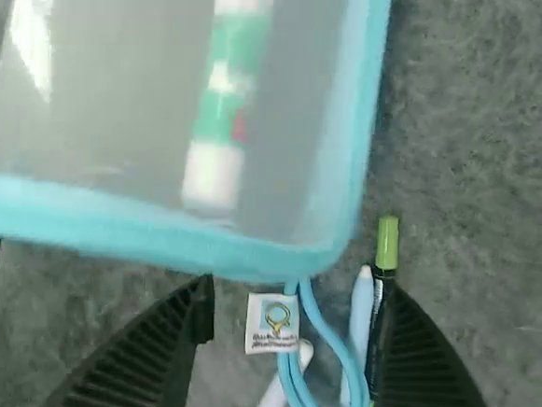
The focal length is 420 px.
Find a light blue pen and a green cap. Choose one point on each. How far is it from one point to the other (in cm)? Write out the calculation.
Light blue pen: pixel (362, 296), depth ≈ 21.3 cm
Green cap: pixel (387, 249), depth ≈ 20.6 cm
Gap across the image ≈ 2.6 cm
Depth gap = 21.3 - 20.6 = 0.7 cm
Total distance = sqrt(gap across the image^2 + depth gap^2) = sqrt(2.6^2 + 0.7^2) = 2.7 cm
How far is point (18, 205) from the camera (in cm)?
13.7
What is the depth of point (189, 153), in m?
0.191
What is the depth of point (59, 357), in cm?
22.5
